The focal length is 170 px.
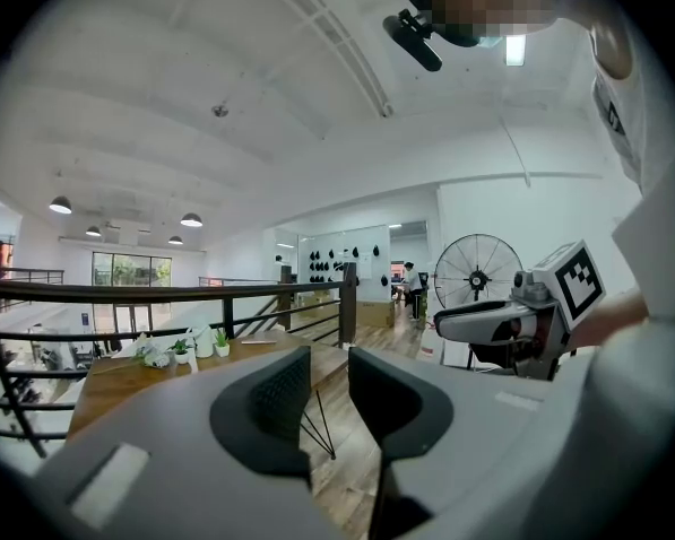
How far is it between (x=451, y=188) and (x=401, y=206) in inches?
87.25

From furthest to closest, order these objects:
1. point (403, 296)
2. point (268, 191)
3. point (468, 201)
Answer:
point (403, 296) > point (268, 191) > point (468, 201)

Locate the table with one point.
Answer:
(123, 382)

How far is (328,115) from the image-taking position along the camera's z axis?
7.064 feet

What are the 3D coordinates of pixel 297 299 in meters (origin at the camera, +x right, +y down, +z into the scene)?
(-1.108, 0.845, 4.683)

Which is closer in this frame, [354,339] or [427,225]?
[354,339]

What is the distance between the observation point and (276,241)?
427.2cm

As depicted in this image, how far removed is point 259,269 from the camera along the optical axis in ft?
11.73

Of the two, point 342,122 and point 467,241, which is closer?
point 467,241

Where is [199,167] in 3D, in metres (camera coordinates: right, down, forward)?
(-3.018, -2.258, 2.779)

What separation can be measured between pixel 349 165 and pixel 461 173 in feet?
4.95

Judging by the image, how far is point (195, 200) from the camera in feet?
12.43

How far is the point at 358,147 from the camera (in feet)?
7.32

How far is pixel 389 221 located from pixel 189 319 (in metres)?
4.21

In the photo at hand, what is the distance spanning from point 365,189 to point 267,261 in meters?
2.76

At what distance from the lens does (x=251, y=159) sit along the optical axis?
3014 mm

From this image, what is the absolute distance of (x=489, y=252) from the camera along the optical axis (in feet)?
4.13

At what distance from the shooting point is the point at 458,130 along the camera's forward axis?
152.8cm
